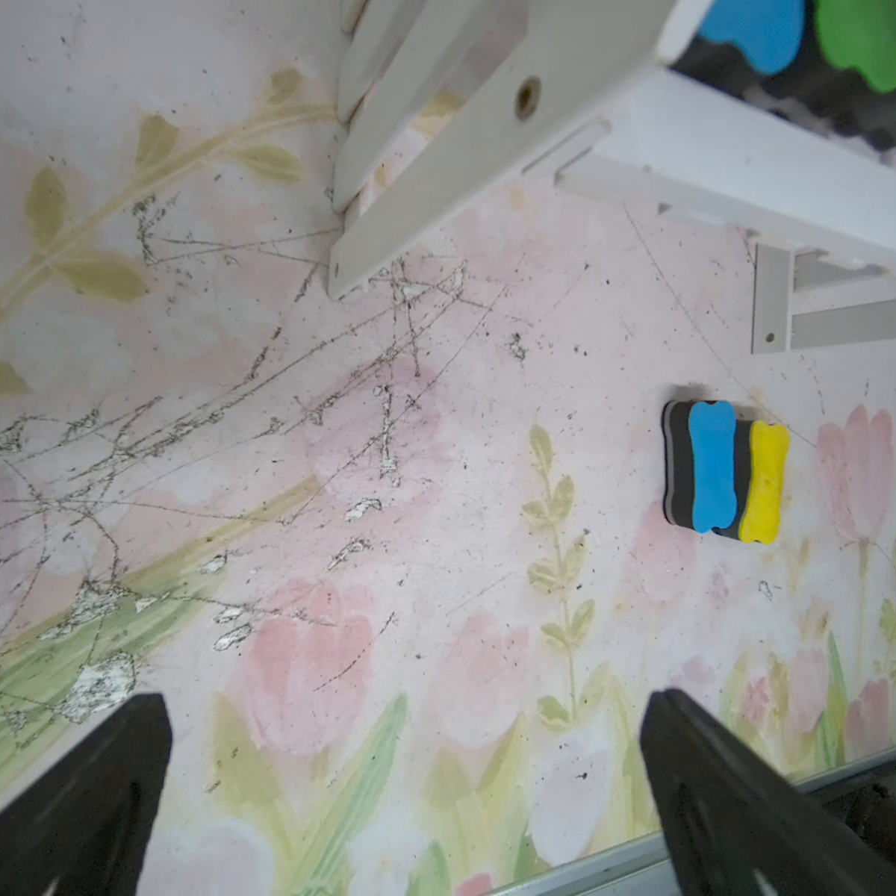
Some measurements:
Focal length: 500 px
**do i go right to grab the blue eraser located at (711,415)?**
yes

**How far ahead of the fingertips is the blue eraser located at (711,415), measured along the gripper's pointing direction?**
204mm

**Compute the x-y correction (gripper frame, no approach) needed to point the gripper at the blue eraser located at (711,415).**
right by 178mm and down by 34mm

